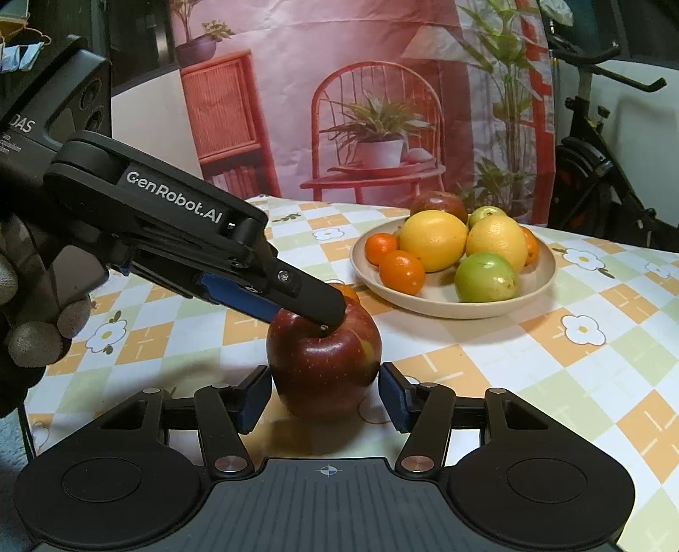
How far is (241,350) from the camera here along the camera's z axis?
0.236m

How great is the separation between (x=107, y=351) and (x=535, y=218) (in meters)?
1.354

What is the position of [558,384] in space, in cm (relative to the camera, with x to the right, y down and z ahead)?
(14.6, 5.5, 15.3)

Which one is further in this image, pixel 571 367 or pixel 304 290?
pixel 571 367

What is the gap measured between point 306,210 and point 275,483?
1.684ft

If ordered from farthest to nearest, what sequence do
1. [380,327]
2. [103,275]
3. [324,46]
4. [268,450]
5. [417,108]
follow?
[417,108] > [324,46] > [380,327] > [268,450] > [103,275]

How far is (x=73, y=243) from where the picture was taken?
106 millimetres

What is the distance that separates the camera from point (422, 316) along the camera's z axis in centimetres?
23.7

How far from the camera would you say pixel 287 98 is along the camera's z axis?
75.3cm

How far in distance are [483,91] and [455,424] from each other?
1098 millimetres

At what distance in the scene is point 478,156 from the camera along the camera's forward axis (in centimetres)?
89.8

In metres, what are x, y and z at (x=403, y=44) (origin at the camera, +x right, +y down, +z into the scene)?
(0.232, -0.743, 0.691)

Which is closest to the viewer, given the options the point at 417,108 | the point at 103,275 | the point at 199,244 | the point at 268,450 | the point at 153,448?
the point at 153,448

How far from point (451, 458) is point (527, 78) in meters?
1.235

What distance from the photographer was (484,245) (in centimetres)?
23.4

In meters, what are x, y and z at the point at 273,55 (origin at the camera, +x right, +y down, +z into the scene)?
(-0.142, -0.666, 0.679)

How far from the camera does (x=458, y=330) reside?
0.217 metres

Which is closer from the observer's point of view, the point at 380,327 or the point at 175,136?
the point at 380,327

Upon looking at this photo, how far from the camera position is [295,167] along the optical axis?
2.830ft

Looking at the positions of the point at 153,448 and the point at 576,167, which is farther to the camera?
the point at 576,167

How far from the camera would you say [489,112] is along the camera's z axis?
32.19 inches

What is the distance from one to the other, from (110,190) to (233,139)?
0.849 m

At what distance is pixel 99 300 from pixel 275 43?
785 millimetres
